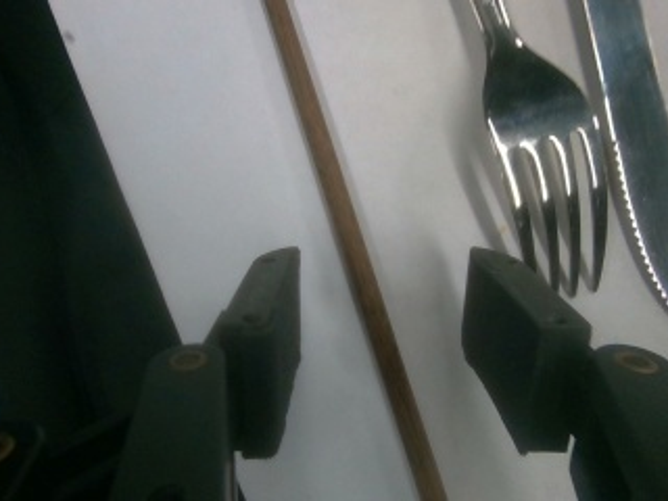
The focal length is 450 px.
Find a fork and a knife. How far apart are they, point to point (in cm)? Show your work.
Fork: pixel (539, 117), depth ≈ 10.5 cm
Knife: pixel (635, 128), depth ≈ 11.5 cm
Gap in the image plane ≈ 2.9 cm
Depth gap = 11.5 - 10.5 = 1.0 cm
Distance = sqrt(gap in the image plane^2 + depth gap^2) = sqrt(2.9^2 + 1.0^2) = 3.1 cm
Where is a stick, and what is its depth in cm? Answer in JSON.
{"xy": [362, 276], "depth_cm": 12.3}
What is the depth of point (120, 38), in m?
0.126
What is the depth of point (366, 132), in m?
0.122
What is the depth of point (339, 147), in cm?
12.2
